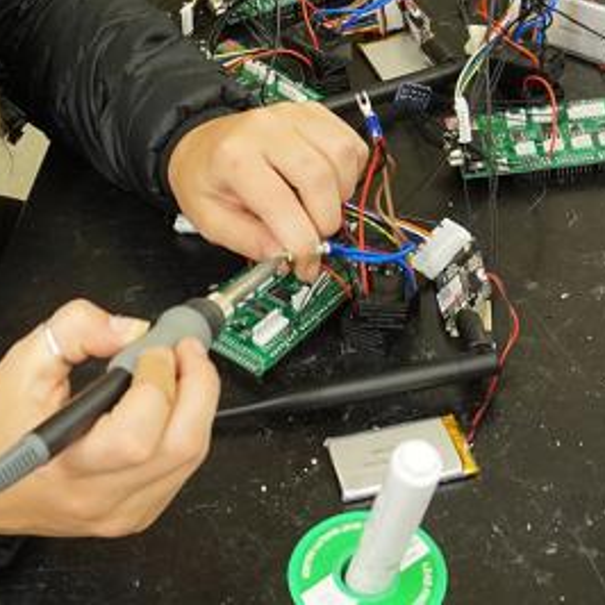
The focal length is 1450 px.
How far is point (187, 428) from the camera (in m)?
0.574
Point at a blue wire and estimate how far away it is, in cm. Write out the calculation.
Location: (369, 255)
Edges: (328, 253), (410, 253)
Size in pixels = 410 − 328 = 82 px
Real size ≈ 4.1 cm
Depth = focal length × real size / size in pixels = 1450 × 4.1 / 82 = 72.5 cm
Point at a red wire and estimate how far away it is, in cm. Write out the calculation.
Location: (503, 360)
Edges: (471, 442), (506, 287)
Size in pixels = √((506 − 471)² + (442 − 287)²) = 159 px
Real size ≈ 7.9 cm
Depth = focal length × real size / size in pixels = 1450 × 7.9 / 159 = 72.0 cm
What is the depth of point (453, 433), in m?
0.685
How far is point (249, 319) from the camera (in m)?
0.737
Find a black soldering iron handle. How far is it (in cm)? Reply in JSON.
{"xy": [94, 399], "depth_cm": 57.0}
